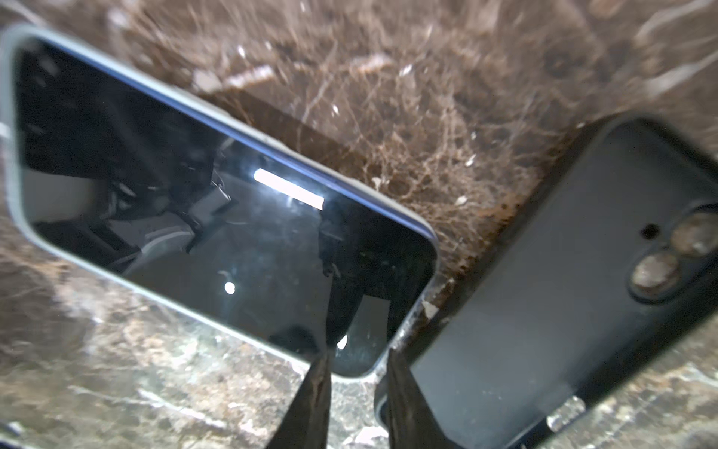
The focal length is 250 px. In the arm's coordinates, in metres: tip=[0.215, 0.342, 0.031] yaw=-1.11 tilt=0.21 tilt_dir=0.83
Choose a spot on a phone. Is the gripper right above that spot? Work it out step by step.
Phone: at (150, 189)
Spot straight below the gripper: (357, 350)
Gap right in the image ≈ -0.074 m
Gap up in the image ≈ 0.060 m
Image right, in the arm's axes = (cos(yaw), sin(yaw)) = (cos(-1.11), sin(-1.11)) = (0.445, -0.896)
Image up, in the arm's axes = (-sin(yaw), cos(yaw)) = (0.896, 0.445)
Move = gap right × image right + gap up × image up = -0.074 × (0.445, -0.896) + 0.060 × (0.896, 0.445) = (0.021, 0.093) m
Target = tip + move = (0.215, 0.342) + (0.021, 0.093) = (0.236, 0.435) m
Distance to move = √(0.021² + 0.093²) = 0.095 m
Lined up (within 0.02 m)? 0.095 ≥ 0.02, so no
